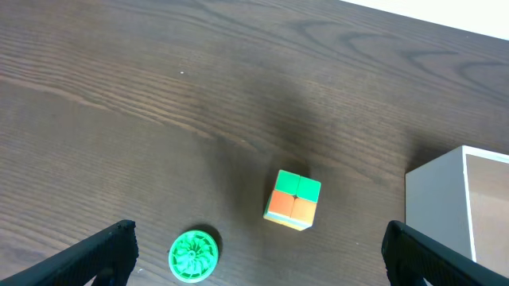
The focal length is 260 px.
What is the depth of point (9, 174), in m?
0.315
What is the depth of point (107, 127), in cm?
35.0
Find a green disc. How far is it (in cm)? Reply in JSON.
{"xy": [193, 255], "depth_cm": 27.2}
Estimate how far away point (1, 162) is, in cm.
32.0
